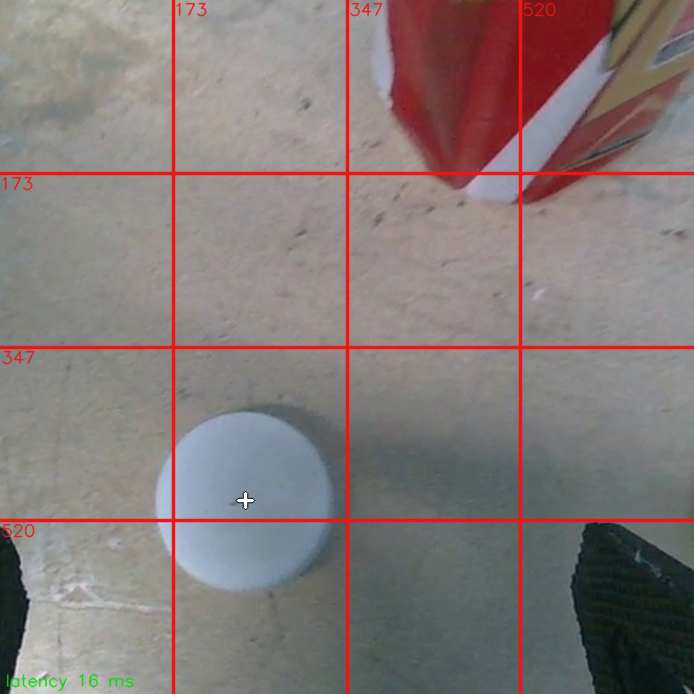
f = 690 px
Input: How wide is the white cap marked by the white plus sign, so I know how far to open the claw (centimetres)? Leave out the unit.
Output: 4.0
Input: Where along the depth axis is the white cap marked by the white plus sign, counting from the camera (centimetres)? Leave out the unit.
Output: 15.3
